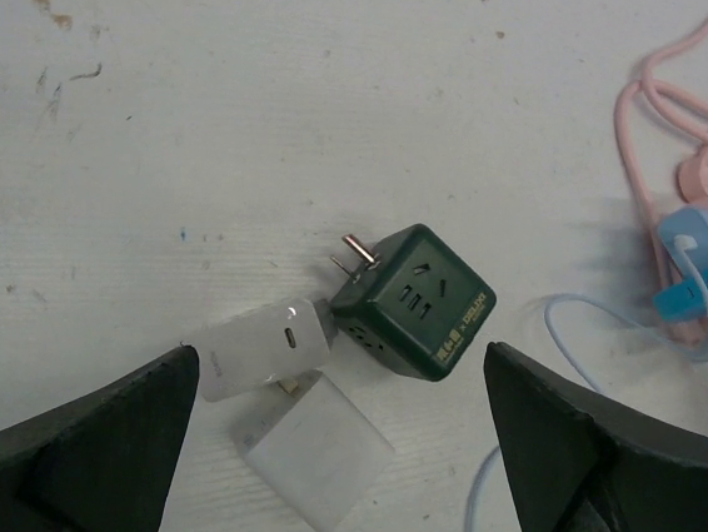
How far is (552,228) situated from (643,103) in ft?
0.468

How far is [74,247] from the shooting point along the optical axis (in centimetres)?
23.2

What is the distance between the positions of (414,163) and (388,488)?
189 millimetres

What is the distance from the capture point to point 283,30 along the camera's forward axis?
279 millimetres

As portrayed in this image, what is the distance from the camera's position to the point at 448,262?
0.231m

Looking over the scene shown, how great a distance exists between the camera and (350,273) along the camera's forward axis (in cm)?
27.1

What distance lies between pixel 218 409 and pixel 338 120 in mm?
171

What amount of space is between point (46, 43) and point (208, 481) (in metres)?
0.226

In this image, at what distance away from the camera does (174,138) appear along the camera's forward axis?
252 mm

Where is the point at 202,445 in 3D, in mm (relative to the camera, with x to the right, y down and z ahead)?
(-74, 88, 239)

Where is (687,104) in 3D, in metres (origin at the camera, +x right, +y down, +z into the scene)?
(0.273, -0.132, 0.387)

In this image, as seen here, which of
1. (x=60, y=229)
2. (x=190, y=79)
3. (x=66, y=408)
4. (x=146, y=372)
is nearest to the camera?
(x=66, y=408)

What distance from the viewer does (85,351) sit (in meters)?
0.228

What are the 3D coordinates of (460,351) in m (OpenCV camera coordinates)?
(0.050, 0.040, 0.228)

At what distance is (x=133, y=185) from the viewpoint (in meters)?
0.243

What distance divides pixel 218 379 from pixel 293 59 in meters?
0.184

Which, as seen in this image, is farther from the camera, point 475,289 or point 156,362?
point 475,289

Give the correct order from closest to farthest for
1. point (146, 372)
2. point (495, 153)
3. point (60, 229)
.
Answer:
point (146, 372)
point (60, 229)
point (495, 153)

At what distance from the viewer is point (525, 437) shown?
0.111 m

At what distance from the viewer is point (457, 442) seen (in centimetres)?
28.4

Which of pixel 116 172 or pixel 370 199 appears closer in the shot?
pixel 116 172

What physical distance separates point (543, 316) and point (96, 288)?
260 millimetres
